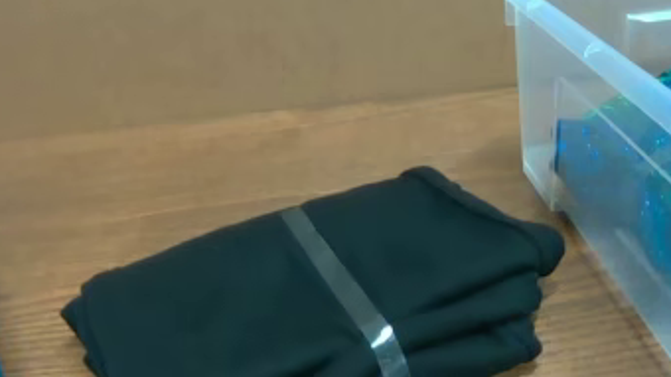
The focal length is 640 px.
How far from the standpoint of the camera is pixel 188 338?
0.295 m

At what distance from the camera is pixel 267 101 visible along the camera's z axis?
62.6 cm

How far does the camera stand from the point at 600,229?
34.2 centimetres

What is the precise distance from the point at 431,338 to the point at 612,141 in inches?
4.95

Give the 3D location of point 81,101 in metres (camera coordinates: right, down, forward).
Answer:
(-0.243, -0.083, 0.625)

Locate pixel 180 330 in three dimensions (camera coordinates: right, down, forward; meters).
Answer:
(-0.073, 0.067, 0.300)

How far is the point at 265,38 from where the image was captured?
1.955 feet

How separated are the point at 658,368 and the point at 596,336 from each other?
0.033 meters

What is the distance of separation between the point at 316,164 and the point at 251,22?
158 millimetres

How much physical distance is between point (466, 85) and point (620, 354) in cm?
35.8

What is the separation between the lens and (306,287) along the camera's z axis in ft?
1.052

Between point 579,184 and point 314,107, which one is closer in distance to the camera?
point 579,184

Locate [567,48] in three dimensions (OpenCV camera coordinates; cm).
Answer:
(11.2, -6.8, 31.2)

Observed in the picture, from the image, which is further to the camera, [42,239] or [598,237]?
[42,239]

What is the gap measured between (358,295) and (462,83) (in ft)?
1.181

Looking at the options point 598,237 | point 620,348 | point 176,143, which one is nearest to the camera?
point 620,348

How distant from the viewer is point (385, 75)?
61.3 centimetres

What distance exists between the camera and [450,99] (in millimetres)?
601

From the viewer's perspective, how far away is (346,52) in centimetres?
60.3

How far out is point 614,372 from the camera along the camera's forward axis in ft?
0.990

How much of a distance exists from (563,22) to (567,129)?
6.4 cm

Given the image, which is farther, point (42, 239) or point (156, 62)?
point (156, 62)

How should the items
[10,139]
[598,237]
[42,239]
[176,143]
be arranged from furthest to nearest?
[10,139]
[176,143]
[42,239]
[598,237]
